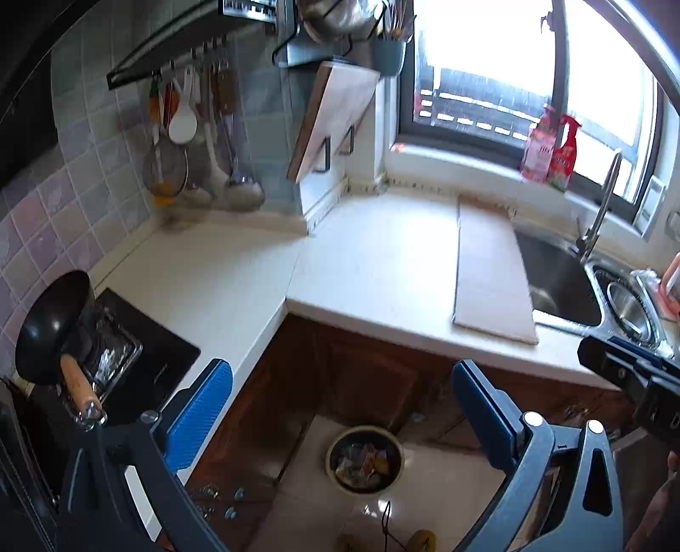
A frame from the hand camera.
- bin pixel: (364,459)
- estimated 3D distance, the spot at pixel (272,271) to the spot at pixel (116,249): 0.488 m
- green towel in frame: 0
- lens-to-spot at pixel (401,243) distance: 0.546 m
